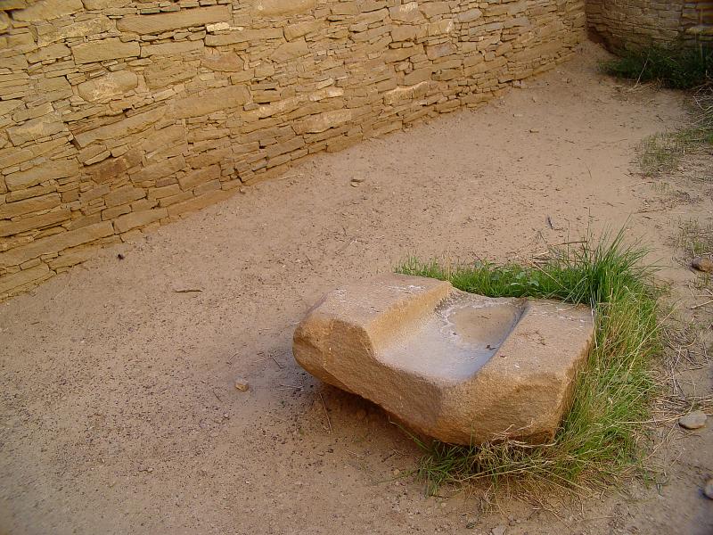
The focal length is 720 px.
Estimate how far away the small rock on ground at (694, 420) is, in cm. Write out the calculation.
Edge pixels: (678, 424), (707, 417)
True size ≈ 12.7 cm
Apparent size = √((707 − 678)² + (424 − 417)²) = 30 px
Distance = focal length × true size ÷ apparent size = 720 × 12.7 ÷ 30 = 304.8 cm
